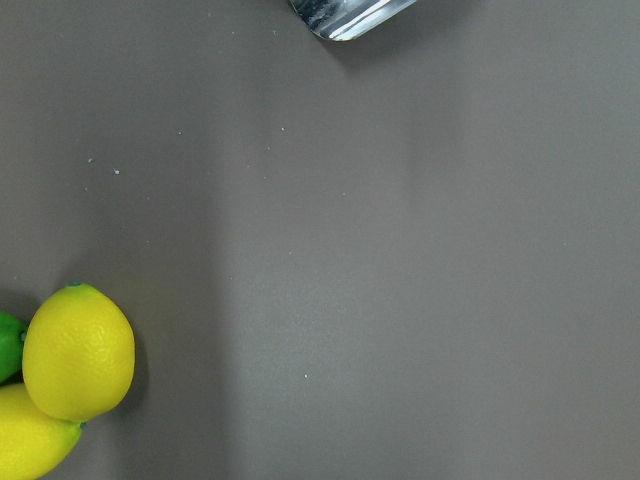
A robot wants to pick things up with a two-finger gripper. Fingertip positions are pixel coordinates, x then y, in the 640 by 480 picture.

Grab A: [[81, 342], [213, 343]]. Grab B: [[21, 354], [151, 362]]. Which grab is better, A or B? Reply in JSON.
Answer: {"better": "B", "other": "finger_hits_object"}

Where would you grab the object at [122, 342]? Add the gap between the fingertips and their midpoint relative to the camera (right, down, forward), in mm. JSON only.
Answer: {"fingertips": [[19, 346], [152, 356]], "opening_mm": 89, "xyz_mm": [-157, 76, 310]}

